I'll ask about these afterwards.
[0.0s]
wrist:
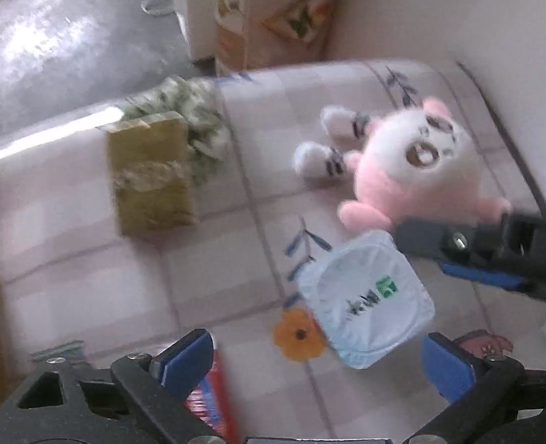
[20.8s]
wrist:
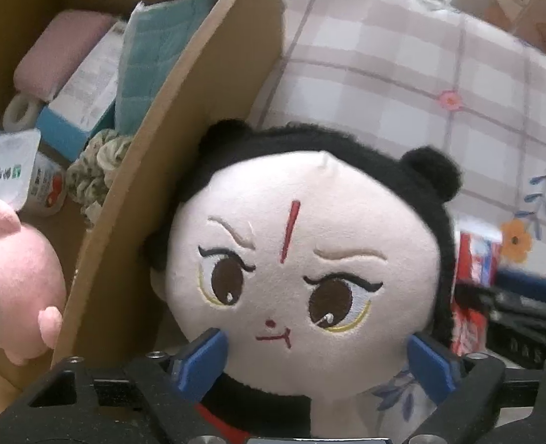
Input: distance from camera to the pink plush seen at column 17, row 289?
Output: 19.7 centimeters
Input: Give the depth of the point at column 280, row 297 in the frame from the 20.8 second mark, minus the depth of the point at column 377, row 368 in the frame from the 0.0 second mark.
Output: -8.6 centimeters
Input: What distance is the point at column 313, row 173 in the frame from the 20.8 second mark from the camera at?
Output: 16.2 centimeters
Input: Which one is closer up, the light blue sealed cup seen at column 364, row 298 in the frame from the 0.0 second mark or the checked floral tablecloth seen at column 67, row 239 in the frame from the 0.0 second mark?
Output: the light blue sealed cup
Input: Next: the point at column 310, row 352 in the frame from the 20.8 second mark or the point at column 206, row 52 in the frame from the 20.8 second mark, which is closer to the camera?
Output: the point at column 310, row 352 in the frame from the 20.8 second mark
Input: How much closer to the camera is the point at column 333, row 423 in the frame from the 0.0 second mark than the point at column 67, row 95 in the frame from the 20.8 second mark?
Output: 6.8 centimeters
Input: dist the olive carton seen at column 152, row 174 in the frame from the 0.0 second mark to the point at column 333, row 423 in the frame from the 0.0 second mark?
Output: 19.7 centimeters
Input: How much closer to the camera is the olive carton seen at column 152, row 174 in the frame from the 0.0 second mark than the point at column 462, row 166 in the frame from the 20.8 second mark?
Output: 3.8 centimeters
